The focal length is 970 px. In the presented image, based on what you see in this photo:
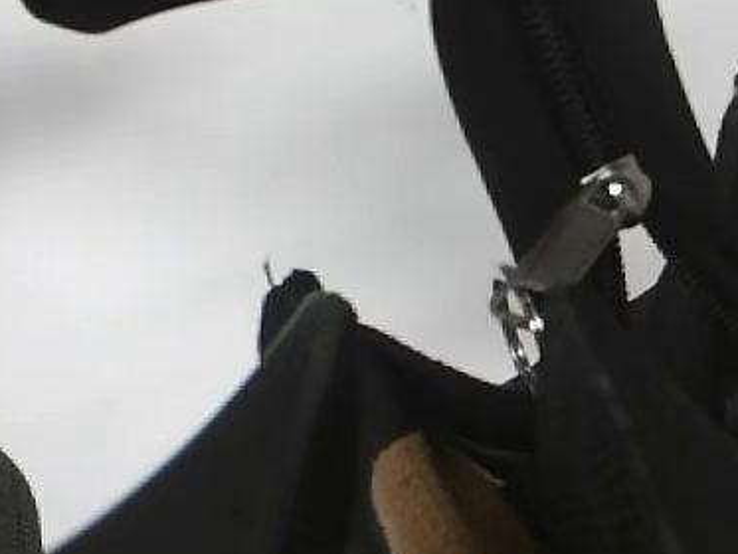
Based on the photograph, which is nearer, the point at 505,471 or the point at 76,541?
the point at 76,541

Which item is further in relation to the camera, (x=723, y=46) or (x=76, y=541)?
(x=723, y=46)

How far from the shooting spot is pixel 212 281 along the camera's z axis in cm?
39.7

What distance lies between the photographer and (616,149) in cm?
13.6

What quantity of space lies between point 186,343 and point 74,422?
0.05 m

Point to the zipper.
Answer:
(574,234)

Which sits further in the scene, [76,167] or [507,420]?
[76,167]

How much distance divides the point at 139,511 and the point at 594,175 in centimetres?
8.2

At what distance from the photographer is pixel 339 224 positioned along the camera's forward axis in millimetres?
393

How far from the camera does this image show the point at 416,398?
0.570 feet

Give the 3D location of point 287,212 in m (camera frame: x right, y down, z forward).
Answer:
(-0.033, -0.026, 0.401)

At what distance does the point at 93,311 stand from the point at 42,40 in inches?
5.81

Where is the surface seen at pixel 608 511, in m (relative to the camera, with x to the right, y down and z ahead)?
(0.021, 0.020, 0.086)

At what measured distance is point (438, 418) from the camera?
0.571ft

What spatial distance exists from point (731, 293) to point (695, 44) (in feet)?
0.82

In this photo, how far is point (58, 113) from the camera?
0.45 m

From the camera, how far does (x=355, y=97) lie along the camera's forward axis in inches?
16.30

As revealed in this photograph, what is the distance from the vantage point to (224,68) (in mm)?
437
